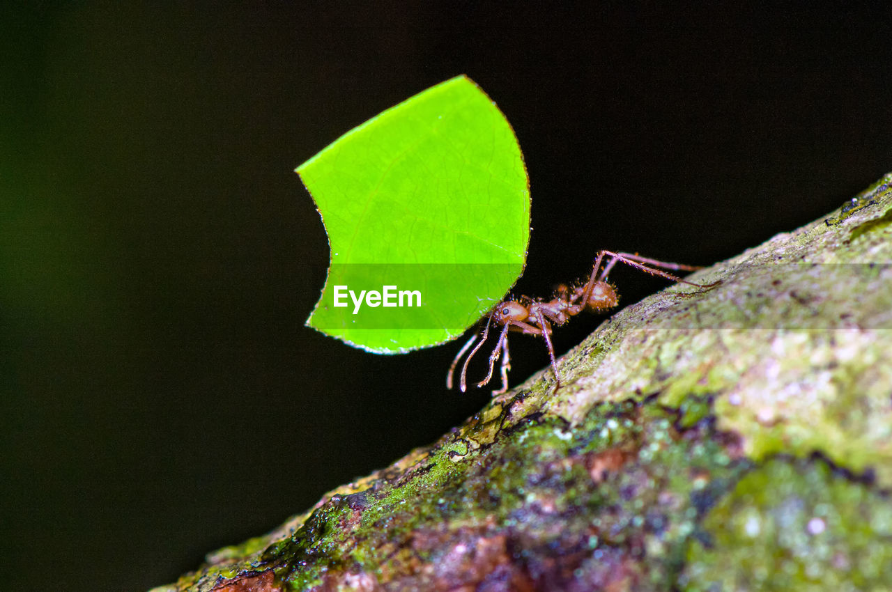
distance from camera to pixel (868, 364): 3 centimeters
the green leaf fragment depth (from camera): 4 centimeters
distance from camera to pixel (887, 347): 3 centimeters
